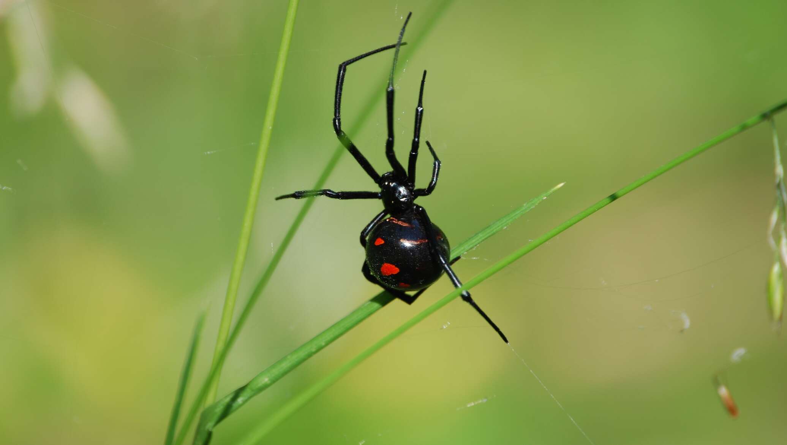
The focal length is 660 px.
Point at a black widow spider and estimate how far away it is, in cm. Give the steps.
Location: (408, 220)
Opposite edges: (359, 57), (418, 296)
Size in the image = sqrt((418 - 359)^2 + (296 - 57)^2) = 246 px
Actual size ≈ 2.5 cm
Distance from the camera = focal length * actual size / size in the image = 660 * 2.5 / 246 = 6.7 cm
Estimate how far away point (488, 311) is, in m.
0.097
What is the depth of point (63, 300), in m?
0.092
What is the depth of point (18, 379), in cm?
8.4
